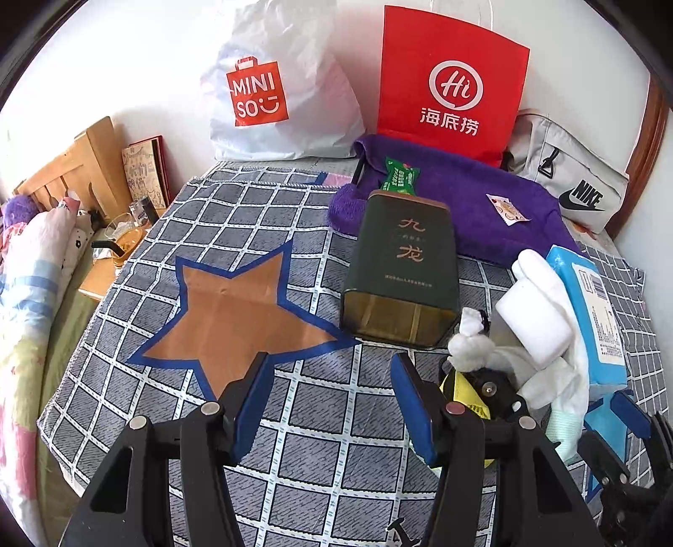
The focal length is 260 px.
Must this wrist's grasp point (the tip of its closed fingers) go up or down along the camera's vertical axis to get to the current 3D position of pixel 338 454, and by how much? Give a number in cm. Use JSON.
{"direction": "down", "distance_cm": 7.4}

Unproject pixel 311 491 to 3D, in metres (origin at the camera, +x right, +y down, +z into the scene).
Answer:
(-0.014, 0.132, 0.135)

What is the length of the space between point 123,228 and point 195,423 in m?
0.723

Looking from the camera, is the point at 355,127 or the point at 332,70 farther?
the point at 355,127

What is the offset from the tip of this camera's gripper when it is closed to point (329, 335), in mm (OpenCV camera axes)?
(-2, -1, 74)

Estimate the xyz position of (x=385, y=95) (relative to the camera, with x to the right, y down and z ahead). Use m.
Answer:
(0.082, -0.303, 0.307)

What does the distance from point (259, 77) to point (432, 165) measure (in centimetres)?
29.2

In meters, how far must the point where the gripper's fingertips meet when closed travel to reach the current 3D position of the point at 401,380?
0.040

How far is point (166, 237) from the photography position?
26.8cm

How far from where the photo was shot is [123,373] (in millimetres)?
168

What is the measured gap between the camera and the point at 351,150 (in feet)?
1.181

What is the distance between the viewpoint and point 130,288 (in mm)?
217

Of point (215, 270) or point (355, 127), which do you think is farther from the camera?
point (355, 127)

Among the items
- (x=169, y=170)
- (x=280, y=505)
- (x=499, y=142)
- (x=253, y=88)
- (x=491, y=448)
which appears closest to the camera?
(x=491, y=448)

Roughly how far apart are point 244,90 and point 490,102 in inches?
14.22

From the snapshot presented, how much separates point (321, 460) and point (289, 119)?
0.375m

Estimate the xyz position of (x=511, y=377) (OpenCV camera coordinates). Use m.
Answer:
(0.120, 0.057, 0.137)

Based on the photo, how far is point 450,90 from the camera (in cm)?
26.8

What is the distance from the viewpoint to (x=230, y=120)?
11.88 inches

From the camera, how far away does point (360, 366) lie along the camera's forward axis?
190mm

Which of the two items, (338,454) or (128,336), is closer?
(338,454)

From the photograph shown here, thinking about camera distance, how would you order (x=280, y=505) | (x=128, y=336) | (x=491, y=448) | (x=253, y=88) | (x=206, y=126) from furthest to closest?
1. (x=206, y=126)
2. (x=253, y=88)
3. (x=128, y=336)
4. (x=280, y=505)
5. (x=491, y=448)

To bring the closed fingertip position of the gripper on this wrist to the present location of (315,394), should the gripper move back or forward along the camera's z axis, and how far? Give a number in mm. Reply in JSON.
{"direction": "forward", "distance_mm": 46}

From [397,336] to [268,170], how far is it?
30.1 centimetres

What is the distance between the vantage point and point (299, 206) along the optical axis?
296 mm

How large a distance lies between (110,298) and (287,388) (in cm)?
22.2

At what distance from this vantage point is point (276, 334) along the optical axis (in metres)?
0.204
